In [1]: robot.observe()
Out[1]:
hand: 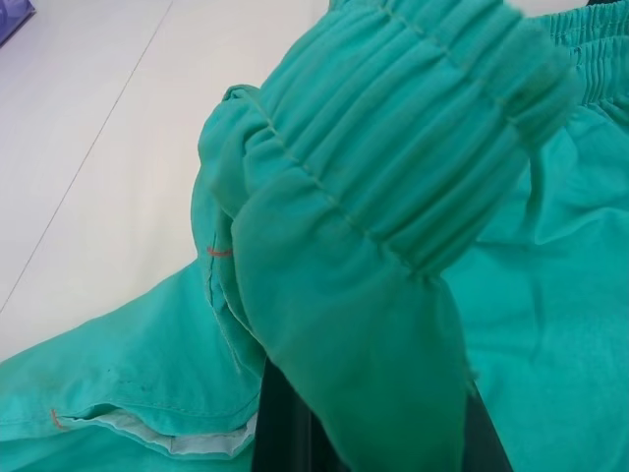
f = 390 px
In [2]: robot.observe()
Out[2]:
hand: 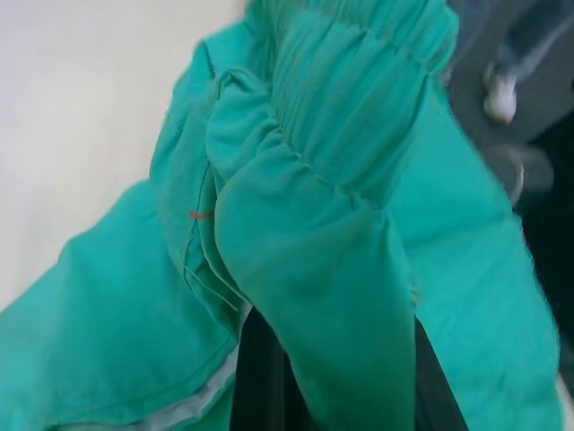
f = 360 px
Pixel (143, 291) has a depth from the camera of 5.9 inches.
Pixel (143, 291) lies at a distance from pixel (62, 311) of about 1.7 inches.
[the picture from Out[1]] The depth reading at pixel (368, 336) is 2.5 inches.
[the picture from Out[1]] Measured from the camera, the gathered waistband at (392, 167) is 2.5 inches away.
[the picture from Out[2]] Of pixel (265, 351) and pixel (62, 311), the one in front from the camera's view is pixel (265, 351).
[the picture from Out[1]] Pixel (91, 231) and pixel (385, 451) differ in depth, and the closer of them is pixel (385, 451).
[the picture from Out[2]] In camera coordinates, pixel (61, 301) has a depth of 6.3 inches.
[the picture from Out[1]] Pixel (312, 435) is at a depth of 2.4 inches.
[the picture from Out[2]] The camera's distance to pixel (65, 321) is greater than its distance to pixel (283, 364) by 3.6 inches.
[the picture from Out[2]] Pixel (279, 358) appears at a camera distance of 2.5 inches.
